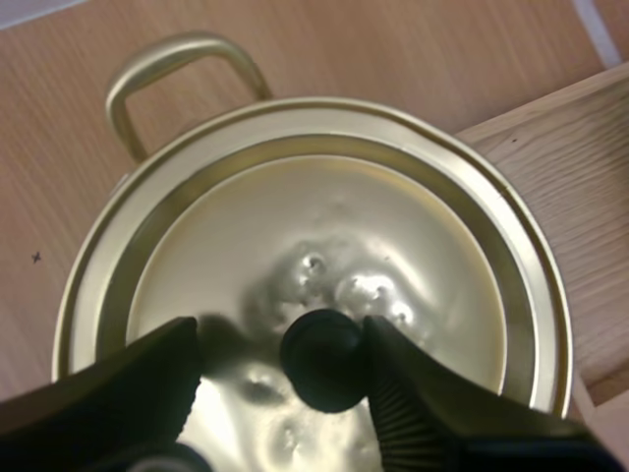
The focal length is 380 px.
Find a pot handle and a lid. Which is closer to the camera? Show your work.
Pot handle: pixel (169, 54), depth ≈ 11.2 cm
Lid: pixel (287, 208), depth ≈ 13.8 cm
Compare the depths: 11.2 < 13.8
Answer: pot handle
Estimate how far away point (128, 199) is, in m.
0.125
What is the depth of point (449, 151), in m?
0.132
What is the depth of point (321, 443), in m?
0.128
